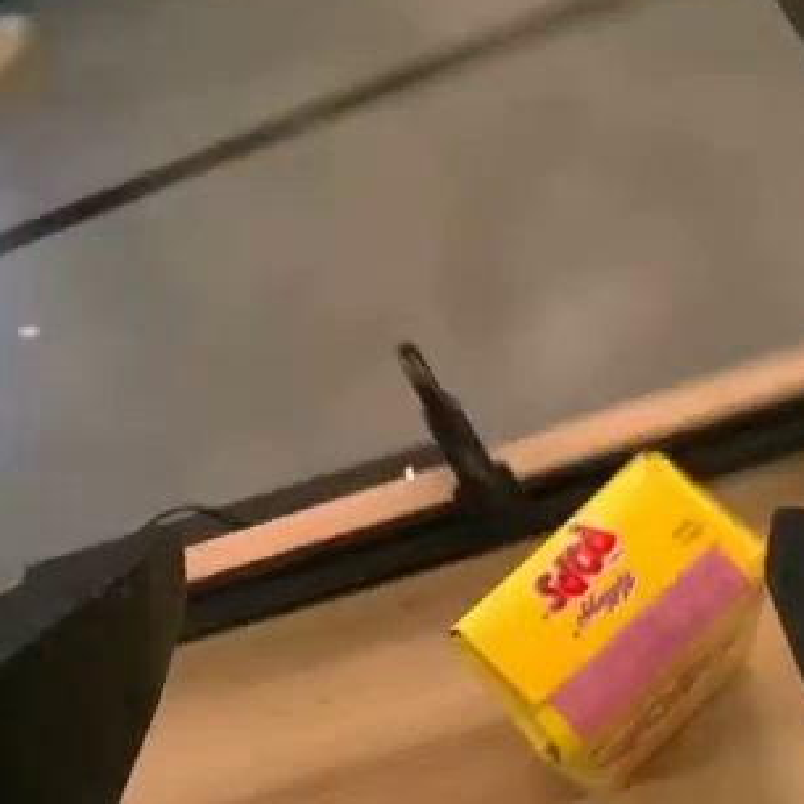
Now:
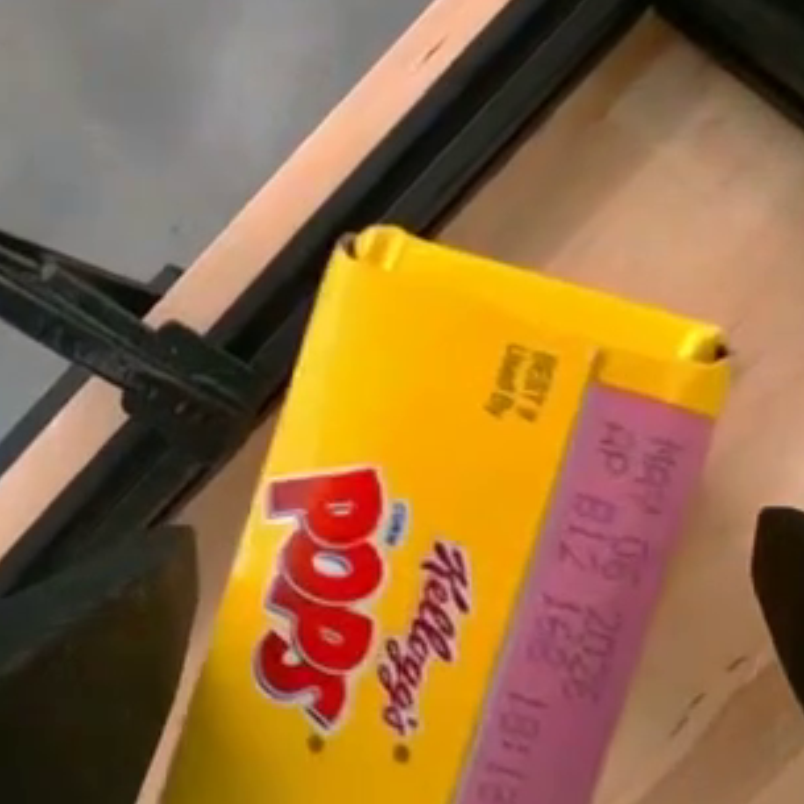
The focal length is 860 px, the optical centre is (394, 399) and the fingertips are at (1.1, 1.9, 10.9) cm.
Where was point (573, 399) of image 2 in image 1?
[703, 547]
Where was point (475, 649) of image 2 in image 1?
[623, 613]
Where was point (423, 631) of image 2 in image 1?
[606, 598]
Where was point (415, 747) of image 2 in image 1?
[582, 635]
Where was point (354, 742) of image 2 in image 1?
[560, 622]
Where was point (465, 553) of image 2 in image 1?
[637, 579]
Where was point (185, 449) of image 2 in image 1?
[471, 533]
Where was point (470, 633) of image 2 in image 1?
[624, 607]
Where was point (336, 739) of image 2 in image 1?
[554, 618]
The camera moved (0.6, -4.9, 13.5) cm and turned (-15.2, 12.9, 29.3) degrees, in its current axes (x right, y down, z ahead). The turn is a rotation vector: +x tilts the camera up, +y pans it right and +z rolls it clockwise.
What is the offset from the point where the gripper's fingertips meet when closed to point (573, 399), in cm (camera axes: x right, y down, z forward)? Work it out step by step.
Match in image 1: (703, 547)
Lens distortion: small
With the camera's turn undone = (703, 547) rotated by (15.2, -12.9, -29.3) degrees = (481, 209)
Shift in y = 209 − 399 = -190 px
Pixels from centre = 209 − 399 = -190 px
Depth = (focal length × move down − pixels from centre × move ahead) / shift = (860 × (-4.9) − (-190) × 13.5) / (-190) = (-4214 − (-2565)) / (-190) = -1649 / (-190) = 8.7 cm
Right of the camera = (x − centre x) × depth / focal length = (573 − 394) × 8.7 / 860 = 1.8 cm
Down from the camera = (y − centre y) × depth / focal length = (399 − 399) × 8.7 / 860 = 0.0 cm
Offset = (right, down, depth) − fingertips = (1.8, 0.0, 8.7) − (1.1, 1.9, 10.9) = (0.7, -1.9, -2.2) cm
Would closing now pinch that exact spot? no
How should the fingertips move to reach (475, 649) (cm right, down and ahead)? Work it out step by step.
Match in image 1: (623, 613)
Lens distortion: small
With the camera's turn undone = (623, 613) rotated by (15.2, -12.9, -29.3) degrees = (444, 302)
Shift in y = 302 − 649 = -347 px
Pixels from centre = 302 − 399 = -97 px
Depth = (focal length × move down − pixels from centre × move ahead) / shift = (860 × (-4.9) − (-97) × 13.5) / (-347) = (-4214 − (-1309.5)) / (-347) = -2904.5 / (-347) = 8.4 cm
Right of the camera = (x − centre x) × depth / focal length = (475 − 394) × 8.4 / 860 = 0.8 cm
Down from the camera = (y − centre y) × depth / focal length = (649 − 399) × 8.4 / 860 = 2.4 cm
Offset = (right, down, depth) − fingertips = (0.8, 2.4, 8.4) − (1.1, 1.9, 10.9) = (-0.3, 0.5, -2.5) cm
Would closing now pinch that exact spot? maybe
